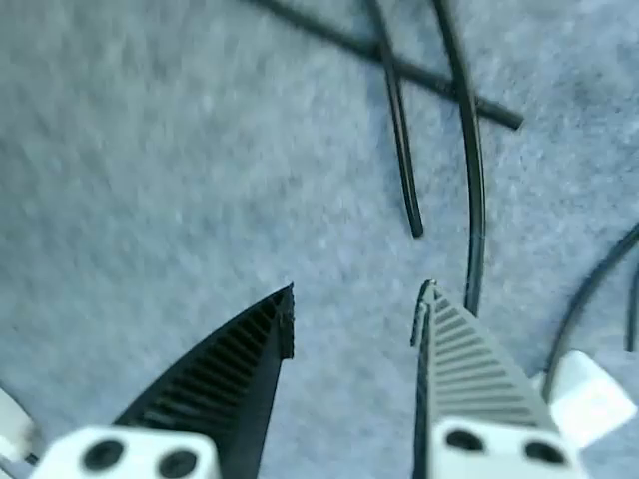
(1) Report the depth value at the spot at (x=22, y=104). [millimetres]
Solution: 157
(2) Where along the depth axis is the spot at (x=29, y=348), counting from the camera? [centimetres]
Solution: 19.8
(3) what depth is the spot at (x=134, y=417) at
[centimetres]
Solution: 8.2
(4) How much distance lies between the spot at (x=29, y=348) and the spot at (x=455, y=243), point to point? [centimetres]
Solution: 18.7
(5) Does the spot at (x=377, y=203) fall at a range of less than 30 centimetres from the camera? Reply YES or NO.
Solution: YES.
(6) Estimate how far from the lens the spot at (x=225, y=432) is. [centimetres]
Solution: 8.2
